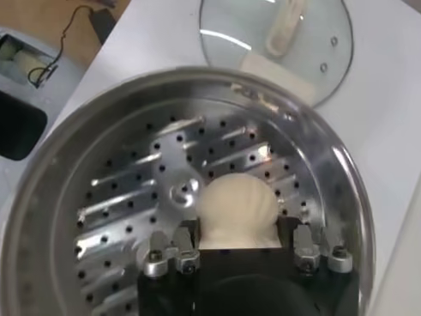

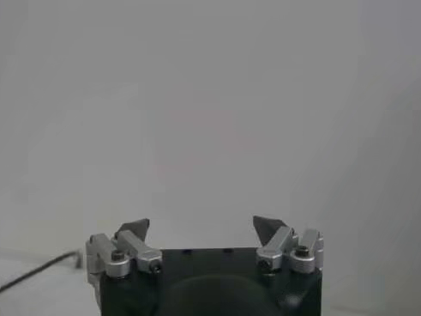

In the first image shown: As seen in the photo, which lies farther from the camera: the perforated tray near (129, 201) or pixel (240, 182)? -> perforated tray near (129, 201)
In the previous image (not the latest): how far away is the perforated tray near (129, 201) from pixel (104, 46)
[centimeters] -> 27.3
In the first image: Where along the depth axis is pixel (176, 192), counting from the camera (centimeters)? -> 29.5
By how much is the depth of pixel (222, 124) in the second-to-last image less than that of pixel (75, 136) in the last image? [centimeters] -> 14.3
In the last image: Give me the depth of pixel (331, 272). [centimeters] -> 45.1
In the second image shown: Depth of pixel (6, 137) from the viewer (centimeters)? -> 47.0
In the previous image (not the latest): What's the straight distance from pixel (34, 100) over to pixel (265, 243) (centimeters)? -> 97.1
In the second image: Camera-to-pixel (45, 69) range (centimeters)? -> 44.3
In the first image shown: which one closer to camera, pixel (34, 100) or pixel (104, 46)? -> pixel (104, 46)
